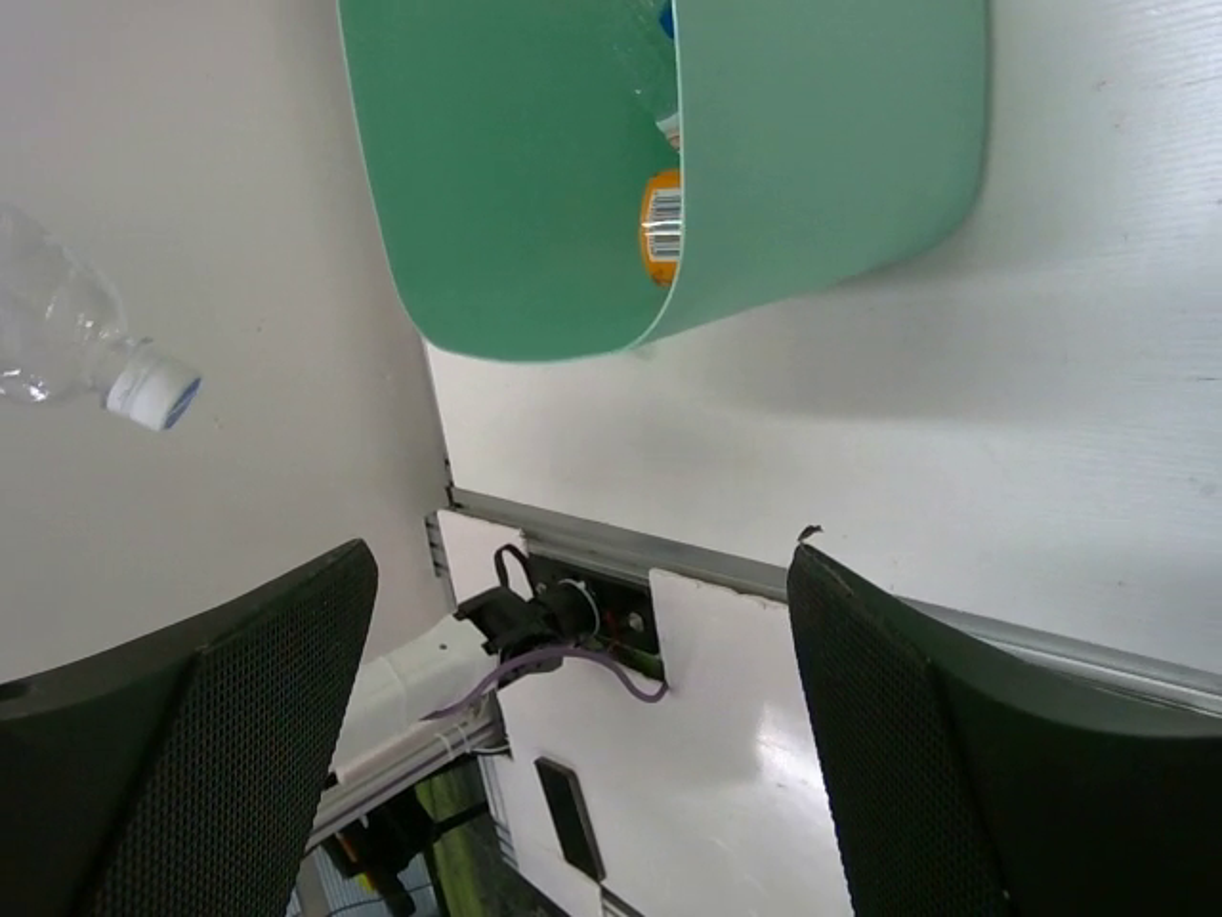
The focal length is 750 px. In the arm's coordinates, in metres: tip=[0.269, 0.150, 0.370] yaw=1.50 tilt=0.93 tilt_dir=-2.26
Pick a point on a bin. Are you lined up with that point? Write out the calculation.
Bin: at (833, 113)
Going straight down, the gripper lands at: (1126, 318)
Error right in the image ≈ -0.073 m
Error up in the image ≈ 0.088 m
Image right, in the arm's axes = (cos(yaw), sin(yaw)) = (cos(1.50), sin(1.50)) = (0.071, 0.997)
Image up, in the arm's axes = (-sin(yaw), cos(yaw)) = (-0.997, 0.071)
Move = error right × image right + error up × image up = -0.073 × (0.071, 0.997) + 0.088 × (-0.997, 0.071) = (-0.093, -0.067) m
Target = tip + move = (0.269, 0.150) + (-0.093, -0.067) = (0.176, 0.083) m
Distance to move = √((-0.093)² + (-0.067)²) = 0.115 m
Lined up (within 0.02 m)? 0.115 ≥ 0.02, so no
